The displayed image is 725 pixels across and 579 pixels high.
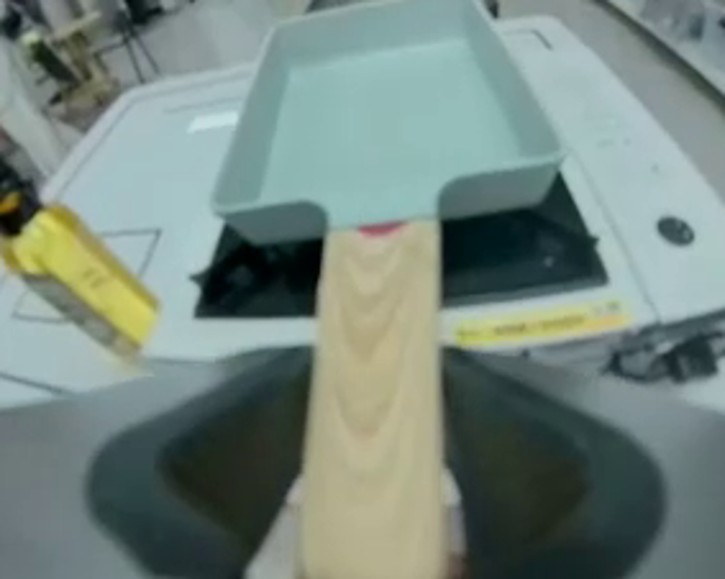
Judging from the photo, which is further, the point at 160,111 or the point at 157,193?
the point at 160,111

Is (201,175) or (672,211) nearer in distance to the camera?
(672,211)

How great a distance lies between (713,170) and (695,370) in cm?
154.8

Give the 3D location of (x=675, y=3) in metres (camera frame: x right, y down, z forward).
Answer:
(1.507, -1.205, 1.149)

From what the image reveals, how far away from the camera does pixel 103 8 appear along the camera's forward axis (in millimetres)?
2108

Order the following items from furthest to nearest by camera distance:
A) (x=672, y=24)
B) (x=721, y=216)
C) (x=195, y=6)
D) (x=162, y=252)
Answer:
(x=195, y=6), (x=672, y=24), (x=162, y=252), (x=721, y=216)

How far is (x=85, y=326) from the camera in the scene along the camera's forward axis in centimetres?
24.9

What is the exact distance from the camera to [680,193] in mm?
189

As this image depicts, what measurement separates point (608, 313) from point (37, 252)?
0.972ft

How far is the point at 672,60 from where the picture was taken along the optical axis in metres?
1.465

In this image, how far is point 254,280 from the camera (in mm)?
215

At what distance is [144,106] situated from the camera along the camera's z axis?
1.862 feet

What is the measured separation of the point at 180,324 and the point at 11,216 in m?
0.110

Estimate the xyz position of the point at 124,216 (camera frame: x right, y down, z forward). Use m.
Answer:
(-0.280, -0.071, 0.408)

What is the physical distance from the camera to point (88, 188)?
18.00 inches

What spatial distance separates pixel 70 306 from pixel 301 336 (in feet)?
0.532

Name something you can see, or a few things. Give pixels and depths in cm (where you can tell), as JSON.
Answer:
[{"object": "white stove", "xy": [667, 244], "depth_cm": 17.3}, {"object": "pale green rectangular pan", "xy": [382, 119]}]

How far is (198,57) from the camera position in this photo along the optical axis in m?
2.721
